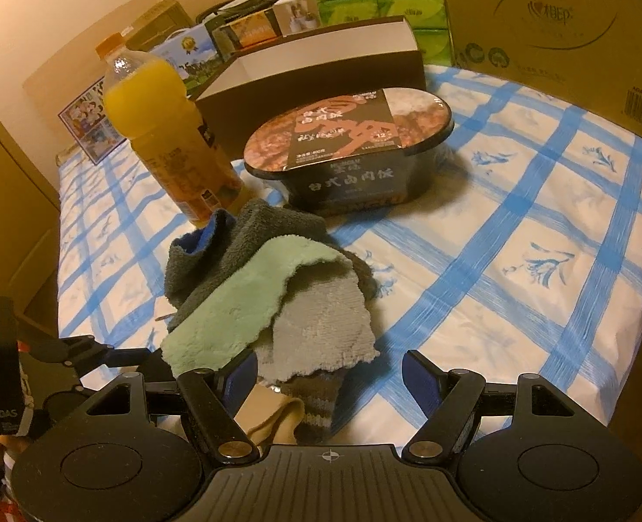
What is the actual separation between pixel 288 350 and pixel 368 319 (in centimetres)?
5.7

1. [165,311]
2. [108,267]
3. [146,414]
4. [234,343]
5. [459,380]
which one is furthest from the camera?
[108,267]

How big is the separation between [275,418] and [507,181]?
1.055 feet

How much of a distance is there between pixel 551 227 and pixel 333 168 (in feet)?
0.72

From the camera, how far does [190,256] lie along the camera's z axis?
219mm

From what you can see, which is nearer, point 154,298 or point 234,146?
point 154,298

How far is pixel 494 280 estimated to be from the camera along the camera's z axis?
248 millimetres

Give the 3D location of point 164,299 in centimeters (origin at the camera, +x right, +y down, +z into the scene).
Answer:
(-18.4, 4.4, 34.8)

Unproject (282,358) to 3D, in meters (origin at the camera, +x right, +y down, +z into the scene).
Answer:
(-0.025, 0.062, 0.202)

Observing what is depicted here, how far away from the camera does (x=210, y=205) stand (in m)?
0.37

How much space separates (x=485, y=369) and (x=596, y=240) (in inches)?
7.04

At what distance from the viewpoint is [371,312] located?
0.873 ft

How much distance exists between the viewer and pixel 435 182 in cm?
33.4

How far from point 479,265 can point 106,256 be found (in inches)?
20.86

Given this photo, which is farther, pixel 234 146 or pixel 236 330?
pixel 234 146

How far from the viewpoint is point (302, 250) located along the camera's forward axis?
8.46 inches

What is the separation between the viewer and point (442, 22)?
0.45 metres

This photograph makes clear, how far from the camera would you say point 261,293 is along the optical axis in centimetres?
22.0

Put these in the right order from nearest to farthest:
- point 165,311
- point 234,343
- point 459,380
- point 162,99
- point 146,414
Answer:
point 146,414
point 459,380
point 234,343
point 162,99
point 165,311

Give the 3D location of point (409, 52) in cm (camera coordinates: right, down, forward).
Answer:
(10.1, -24.4, 31.3)

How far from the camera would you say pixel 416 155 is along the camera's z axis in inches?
10.61

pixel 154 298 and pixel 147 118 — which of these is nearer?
pixel 147 118
